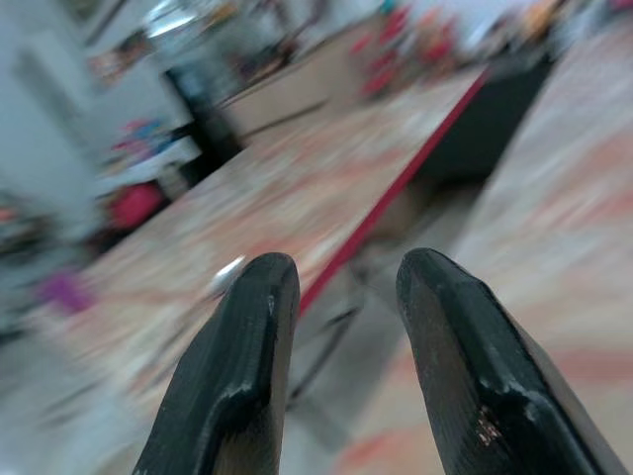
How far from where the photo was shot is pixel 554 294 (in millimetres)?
279

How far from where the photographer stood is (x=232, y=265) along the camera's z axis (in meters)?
0.579

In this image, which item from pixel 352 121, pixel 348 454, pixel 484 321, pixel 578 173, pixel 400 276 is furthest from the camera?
pixel 352 121

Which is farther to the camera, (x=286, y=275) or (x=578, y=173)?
(x=578, y=173)

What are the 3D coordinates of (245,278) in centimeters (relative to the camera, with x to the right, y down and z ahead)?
(-1.4, 0.9, 8.0)

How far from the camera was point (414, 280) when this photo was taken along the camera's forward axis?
9.2cm

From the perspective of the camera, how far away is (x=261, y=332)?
0.065 meters

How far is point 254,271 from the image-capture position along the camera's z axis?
0.083 m

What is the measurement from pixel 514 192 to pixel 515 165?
0.211ft

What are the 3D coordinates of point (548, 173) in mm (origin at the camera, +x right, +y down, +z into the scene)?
(240, -64, 413)

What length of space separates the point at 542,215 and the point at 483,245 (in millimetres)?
61

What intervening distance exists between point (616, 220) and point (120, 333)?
585 millimetres

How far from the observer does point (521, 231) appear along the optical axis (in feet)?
1.160

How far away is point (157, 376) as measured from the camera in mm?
422

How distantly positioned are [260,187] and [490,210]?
56.6 cm

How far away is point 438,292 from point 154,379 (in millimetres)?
420

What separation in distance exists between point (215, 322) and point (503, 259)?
31.6 centimetres

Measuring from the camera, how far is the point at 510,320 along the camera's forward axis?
2.67 inches

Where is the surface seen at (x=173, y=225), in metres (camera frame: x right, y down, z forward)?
(-0.334, -0.023, 0.920)

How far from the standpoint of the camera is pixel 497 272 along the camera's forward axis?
323 millimetres

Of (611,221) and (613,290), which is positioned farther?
(611,221)

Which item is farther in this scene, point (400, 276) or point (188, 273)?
point (188, 273)

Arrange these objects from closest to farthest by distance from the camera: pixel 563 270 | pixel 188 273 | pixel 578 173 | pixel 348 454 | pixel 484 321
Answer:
pixel 484 321, pixel 348 454, pixel 563 270, pixel 578 173, pixel 188 273
